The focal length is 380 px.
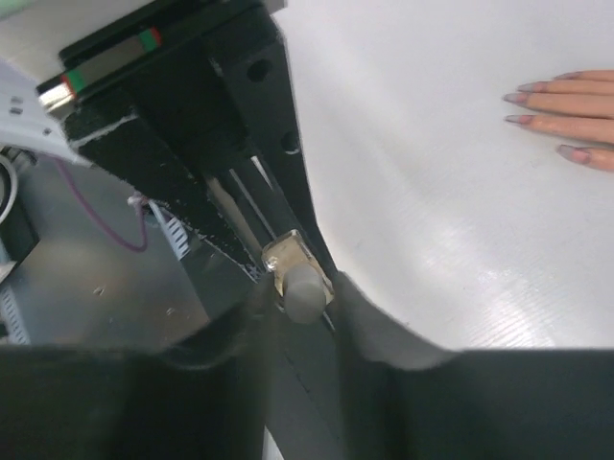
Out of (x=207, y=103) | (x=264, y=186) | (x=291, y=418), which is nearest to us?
(x=207, y=103)

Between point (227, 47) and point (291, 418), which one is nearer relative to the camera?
point (227, 47)

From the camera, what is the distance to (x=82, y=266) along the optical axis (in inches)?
23.00

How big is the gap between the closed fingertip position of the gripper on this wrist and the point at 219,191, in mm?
55

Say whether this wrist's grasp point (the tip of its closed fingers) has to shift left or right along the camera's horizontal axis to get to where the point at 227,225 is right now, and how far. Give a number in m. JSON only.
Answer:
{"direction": "left", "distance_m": 0.031}

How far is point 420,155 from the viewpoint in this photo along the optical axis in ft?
1.293

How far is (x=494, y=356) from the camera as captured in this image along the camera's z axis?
0.112 feet

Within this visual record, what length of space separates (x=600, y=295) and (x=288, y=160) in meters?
0.325

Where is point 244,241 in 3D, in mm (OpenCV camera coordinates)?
(-27, 3, 161)

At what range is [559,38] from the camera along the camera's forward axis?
0.352 metres

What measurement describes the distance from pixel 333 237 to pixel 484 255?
0.157 meters

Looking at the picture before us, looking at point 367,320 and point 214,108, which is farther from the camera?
point 214,108

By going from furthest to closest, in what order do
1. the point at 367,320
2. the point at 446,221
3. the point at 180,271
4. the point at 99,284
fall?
the point at 99,284 → the point at 180,271 → the point at 446,221 → the point at 367,320

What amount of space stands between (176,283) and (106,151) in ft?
1.391

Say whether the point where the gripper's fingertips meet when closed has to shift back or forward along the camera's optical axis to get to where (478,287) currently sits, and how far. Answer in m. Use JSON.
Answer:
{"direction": "forward", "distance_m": 0.211}

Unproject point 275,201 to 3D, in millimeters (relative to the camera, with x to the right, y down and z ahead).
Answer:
(-40, -41, 460)

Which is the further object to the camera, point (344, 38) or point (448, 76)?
point (344, 38)

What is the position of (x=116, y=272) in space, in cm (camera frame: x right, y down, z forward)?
(-28.5, 5.6, 55.3)

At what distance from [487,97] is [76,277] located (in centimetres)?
62.3

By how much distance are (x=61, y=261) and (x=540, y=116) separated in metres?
0.686

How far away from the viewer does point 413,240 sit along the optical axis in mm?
389

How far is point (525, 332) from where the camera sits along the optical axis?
0.341 meters

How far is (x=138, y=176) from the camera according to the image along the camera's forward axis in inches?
4.80

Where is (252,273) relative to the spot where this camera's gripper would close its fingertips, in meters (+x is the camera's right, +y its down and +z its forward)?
(-0.023, 0.000, 0.018)

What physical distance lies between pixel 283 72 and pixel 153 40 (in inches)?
1.49

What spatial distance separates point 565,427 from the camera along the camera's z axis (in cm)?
3.0

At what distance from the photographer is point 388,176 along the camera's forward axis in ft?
1.333
